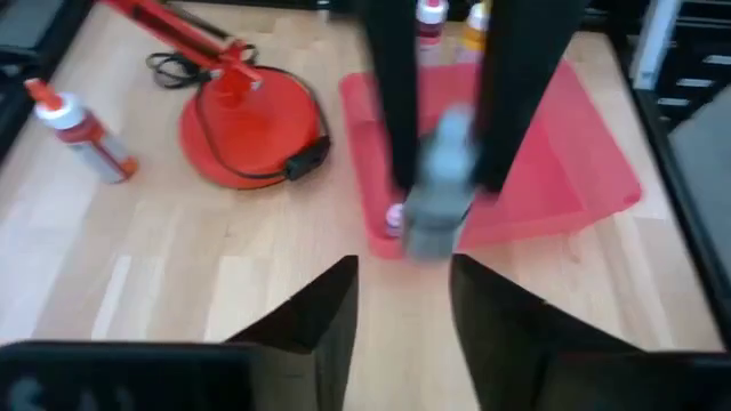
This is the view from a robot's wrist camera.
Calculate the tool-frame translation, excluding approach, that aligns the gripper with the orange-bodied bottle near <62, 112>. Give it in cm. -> left: 25.8 cm; up: 2.8 cm
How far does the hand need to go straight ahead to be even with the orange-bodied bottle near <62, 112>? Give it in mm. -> about 207 mm
